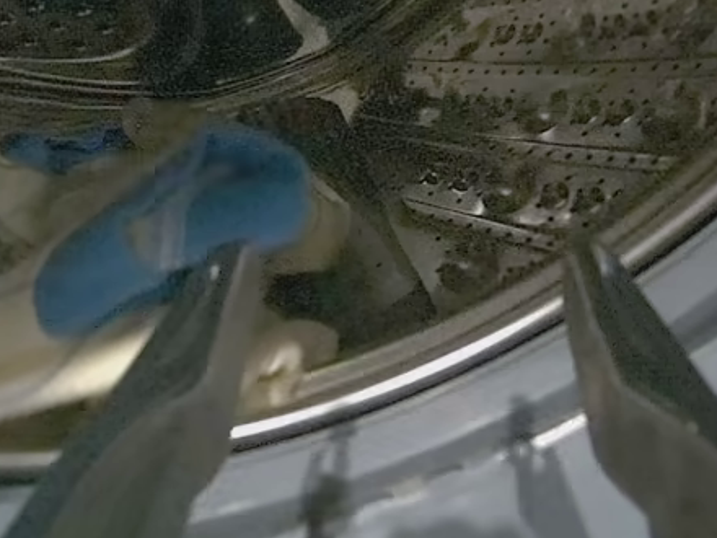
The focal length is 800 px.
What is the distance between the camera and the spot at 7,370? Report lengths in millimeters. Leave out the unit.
170
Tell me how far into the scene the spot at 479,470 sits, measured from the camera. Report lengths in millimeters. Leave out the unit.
201
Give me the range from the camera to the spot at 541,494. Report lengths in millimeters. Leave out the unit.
192
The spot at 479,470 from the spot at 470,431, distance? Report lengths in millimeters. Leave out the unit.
11
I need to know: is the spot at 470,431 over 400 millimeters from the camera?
no
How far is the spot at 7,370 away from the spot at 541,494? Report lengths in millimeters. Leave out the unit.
119
